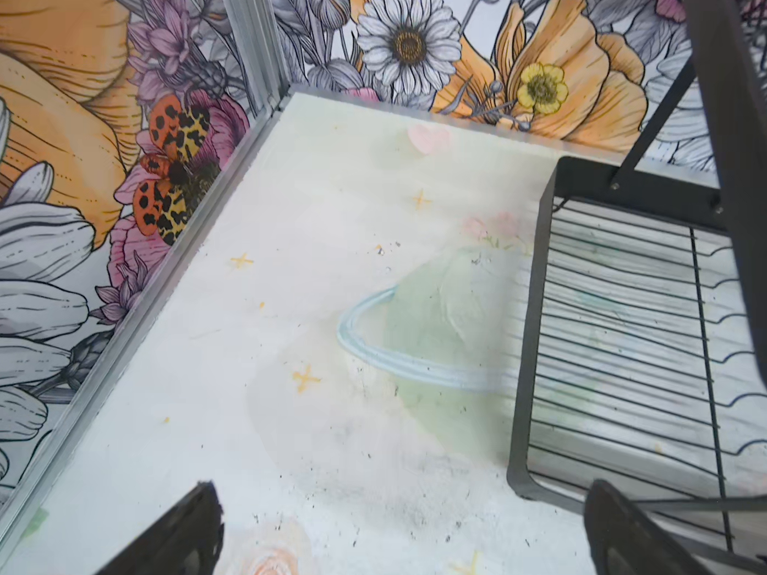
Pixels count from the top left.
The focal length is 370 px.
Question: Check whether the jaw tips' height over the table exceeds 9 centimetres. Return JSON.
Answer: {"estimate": true}

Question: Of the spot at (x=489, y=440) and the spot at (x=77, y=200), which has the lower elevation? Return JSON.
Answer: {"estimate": "spot at (x=489, y=440)"}

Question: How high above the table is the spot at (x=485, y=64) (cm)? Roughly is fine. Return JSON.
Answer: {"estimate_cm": 5}

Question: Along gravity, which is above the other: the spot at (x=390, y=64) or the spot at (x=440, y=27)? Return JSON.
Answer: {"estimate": "spot at (x=440, y=27)"}

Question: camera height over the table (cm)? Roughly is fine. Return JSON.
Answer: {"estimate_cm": 32}

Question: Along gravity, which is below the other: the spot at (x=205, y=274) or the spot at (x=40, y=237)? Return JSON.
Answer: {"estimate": "spot at (x=205, y=274)"}

